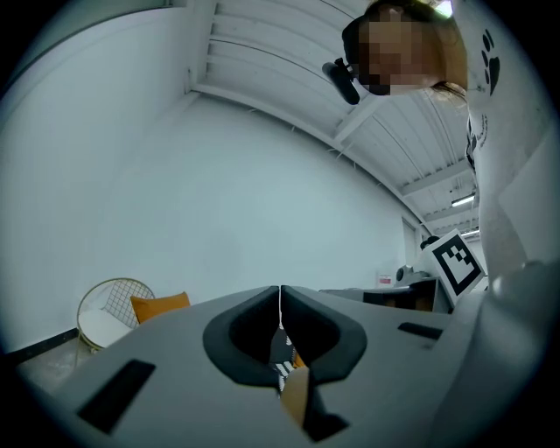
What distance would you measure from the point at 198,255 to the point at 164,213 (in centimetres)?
47.0

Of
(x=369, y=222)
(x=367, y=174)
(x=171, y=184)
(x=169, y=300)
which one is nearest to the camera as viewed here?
(x=169, y=300)

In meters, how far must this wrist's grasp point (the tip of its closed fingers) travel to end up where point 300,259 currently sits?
1.30

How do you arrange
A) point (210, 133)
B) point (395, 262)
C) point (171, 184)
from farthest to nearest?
point (395, 262)
point (210, 133)
point (171, 184)

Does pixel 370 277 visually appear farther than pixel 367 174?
No

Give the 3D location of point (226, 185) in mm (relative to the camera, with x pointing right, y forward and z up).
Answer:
(-537, 1230, 370)

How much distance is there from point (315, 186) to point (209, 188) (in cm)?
127.0

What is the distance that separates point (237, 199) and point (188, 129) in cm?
109.3

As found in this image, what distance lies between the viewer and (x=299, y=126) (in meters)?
1.69

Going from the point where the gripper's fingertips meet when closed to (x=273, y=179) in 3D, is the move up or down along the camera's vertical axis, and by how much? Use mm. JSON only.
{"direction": "up", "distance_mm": 549}

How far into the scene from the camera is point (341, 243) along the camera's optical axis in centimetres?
163.4

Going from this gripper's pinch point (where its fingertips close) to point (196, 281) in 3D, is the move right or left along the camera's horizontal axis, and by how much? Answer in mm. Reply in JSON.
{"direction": "left", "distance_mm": 692}

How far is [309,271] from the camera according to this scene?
53.22 inches

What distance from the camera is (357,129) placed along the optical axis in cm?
170.1

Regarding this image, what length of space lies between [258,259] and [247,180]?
80.9 cm

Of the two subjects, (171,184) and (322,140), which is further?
(322,140)

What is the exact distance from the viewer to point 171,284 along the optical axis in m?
0.83

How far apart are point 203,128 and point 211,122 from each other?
15.7 centimetres

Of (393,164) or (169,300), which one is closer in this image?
(169,300)

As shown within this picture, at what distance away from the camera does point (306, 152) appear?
71.30 inches

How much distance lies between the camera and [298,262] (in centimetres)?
133.5

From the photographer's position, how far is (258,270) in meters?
1.15

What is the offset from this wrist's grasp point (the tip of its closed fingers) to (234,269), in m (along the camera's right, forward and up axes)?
(-0.402, 0.968, -0.343)

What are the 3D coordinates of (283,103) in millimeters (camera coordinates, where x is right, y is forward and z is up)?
(50, 1560, 1764)

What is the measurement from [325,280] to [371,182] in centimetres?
226.4

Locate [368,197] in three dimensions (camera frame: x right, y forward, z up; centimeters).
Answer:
(164.9, 219.0, 48.6)

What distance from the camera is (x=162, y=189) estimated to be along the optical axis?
95.2cm
